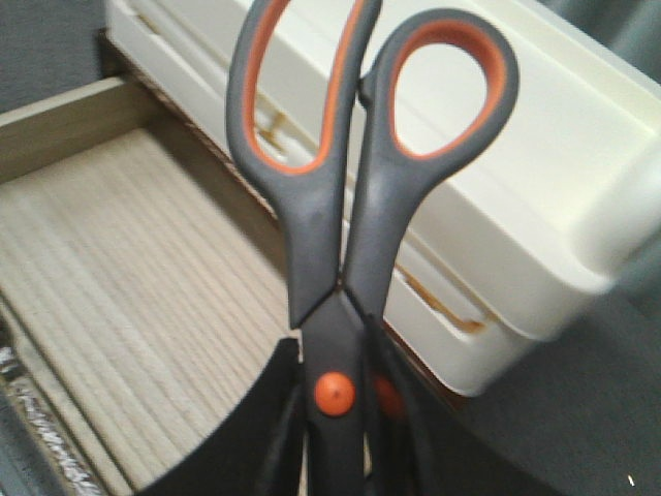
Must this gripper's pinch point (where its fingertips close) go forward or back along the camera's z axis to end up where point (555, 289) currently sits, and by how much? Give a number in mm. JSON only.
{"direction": "forward", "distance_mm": 90}

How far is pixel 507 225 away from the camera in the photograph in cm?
21.1

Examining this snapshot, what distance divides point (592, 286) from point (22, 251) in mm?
336

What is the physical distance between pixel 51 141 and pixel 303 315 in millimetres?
335

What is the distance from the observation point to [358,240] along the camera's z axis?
12.2 cm

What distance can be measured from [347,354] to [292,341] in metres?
0.012

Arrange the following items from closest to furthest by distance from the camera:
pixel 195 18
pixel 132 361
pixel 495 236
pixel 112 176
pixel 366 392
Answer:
pixel 366 392
pixel 495 236
pixel 195 18
pixel 132 361
pixel 112 176

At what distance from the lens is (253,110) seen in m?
0.132

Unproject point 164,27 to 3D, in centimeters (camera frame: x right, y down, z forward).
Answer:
(-10.0, -12.8, 31.5)

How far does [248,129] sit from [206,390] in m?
0.235

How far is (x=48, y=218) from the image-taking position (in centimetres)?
36.0

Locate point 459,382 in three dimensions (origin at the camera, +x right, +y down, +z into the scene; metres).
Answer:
(0.068, 0.076, 0.264)

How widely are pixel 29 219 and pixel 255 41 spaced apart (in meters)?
0.295

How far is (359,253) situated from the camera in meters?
0.121

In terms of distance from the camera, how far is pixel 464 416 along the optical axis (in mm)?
425

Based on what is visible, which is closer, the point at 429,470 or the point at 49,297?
the point at 429,470

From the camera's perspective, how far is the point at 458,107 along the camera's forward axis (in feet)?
0.884

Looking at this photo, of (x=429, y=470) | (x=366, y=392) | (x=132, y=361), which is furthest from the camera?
(x=132, y=361)

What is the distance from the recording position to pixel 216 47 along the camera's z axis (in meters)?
0.289

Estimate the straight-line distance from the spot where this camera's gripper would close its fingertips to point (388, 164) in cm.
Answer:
5.2

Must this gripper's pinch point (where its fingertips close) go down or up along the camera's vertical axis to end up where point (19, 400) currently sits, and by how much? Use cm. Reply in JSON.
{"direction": "down", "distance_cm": 4.9}

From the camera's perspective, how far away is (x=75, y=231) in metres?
0.359

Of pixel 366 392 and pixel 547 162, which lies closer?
pixel 366 392

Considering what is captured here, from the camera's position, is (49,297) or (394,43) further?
(49,297)

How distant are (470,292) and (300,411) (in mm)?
160

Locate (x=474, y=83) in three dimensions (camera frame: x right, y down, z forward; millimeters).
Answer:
(83, -86, 287)

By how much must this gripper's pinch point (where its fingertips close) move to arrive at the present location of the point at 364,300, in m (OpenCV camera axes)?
(0.006, -0.017, 0.002)
